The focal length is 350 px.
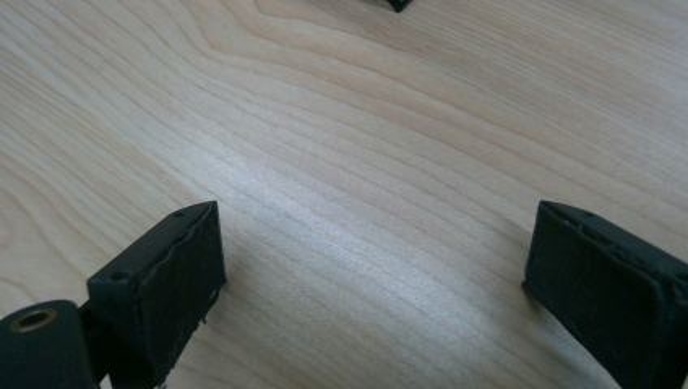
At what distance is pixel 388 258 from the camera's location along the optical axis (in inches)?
4.01

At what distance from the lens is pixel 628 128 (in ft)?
0.377

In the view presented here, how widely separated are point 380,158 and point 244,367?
72mm

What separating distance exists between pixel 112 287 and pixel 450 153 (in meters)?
0.096

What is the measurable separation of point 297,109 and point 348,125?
1.9 cm

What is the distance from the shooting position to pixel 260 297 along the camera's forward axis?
0.099 metres

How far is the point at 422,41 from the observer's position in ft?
0.433

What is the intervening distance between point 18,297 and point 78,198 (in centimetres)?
3.2

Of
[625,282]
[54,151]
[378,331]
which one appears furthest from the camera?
[54,151]

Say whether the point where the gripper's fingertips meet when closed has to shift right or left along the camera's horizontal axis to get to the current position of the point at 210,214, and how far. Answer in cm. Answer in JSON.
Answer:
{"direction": "left", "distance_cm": 4.0}

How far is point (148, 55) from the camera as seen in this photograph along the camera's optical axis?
13.5cm

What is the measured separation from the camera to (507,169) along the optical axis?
0.110m

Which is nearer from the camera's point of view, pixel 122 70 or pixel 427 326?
pixel 427 326

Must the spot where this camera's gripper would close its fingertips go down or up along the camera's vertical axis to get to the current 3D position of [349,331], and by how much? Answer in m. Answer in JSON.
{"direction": "down", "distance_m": 0.030}

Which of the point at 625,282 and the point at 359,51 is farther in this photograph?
the point at 359,51

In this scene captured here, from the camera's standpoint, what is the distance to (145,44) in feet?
0.449

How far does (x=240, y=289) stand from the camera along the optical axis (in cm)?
10.0

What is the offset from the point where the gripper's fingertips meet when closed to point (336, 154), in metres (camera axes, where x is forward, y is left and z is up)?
(0.003, 0.011, 0.019)

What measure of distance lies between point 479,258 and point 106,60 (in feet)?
0.497

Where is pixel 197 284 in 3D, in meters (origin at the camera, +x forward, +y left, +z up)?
(0.075, 0.031, -0.019)

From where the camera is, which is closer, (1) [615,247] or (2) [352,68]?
(1) [615,247]

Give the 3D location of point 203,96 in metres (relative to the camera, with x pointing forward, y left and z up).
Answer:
(0.126, 0.050, 0.035)

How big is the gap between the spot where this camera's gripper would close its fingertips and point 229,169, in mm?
48

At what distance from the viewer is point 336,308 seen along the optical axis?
0.097 meters

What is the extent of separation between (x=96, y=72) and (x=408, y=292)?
5.43 inches

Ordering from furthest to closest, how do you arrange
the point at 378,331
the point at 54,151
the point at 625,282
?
1. the point at 54,151
2. the point at 378,331
3. the point at 625,282

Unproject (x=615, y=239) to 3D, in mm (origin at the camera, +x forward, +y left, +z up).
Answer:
(66, -51, -8)
